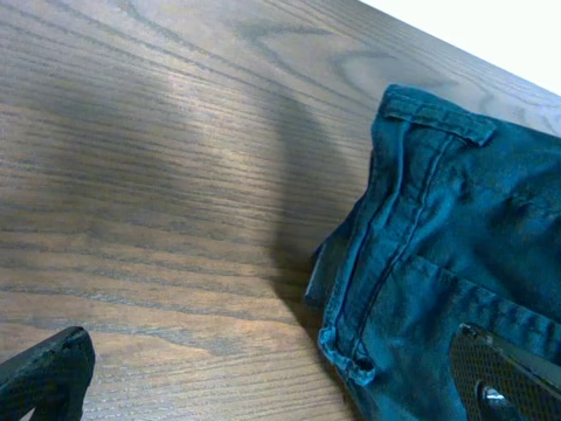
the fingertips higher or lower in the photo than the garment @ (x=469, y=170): lower
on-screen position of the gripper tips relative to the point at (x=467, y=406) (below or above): above
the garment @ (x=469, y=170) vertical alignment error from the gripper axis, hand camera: 0.4 centimeters up
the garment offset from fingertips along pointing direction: 11.7 centimeters
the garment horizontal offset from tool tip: 10.4 centimeters right
